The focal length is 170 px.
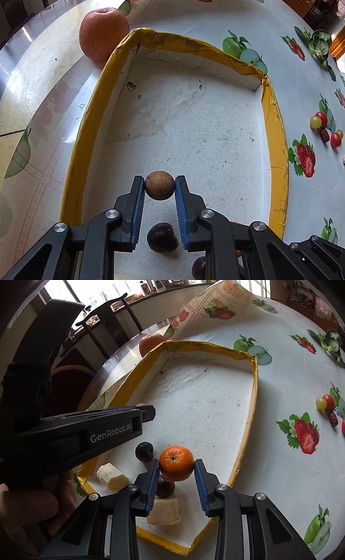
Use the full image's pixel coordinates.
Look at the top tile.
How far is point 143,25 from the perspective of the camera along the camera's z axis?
0.744 ft

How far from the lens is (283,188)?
0.144 meters

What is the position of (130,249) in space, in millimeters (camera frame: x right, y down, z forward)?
(-18, 49, 64)

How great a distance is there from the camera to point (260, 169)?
0.184m

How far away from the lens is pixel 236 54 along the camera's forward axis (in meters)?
0.245

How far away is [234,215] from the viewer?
15.8 cm

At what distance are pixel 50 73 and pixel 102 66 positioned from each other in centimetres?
10.2

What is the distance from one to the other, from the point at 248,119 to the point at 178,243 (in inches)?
6.50

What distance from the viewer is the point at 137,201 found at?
0.088 metres

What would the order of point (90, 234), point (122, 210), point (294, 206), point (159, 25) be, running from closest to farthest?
point (90, 234) < point (122, 210) < point (294, 206) < point (159, 25)

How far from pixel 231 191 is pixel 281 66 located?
260 millimetres

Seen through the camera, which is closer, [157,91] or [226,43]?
[157,91]

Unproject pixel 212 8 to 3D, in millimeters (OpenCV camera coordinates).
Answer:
(82, -249, 254)

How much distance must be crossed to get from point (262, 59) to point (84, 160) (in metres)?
0.311

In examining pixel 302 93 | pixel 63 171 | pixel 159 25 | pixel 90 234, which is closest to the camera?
pixel 90 234

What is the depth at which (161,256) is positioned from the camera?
5.14 inches

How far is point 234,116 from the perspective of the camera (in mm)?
202

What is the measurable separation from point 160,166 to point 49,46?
0.302m

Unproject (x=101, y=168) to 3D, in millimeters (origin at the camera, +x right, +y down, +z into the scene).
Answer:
(-64, 27, 147)

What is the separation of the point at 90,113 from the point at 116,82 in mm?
53

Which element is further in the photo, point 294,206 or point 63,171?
point 294,206

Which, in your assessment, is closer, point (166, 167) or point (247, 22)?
point (166, 167)

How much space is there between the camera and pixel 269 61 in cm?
25.6
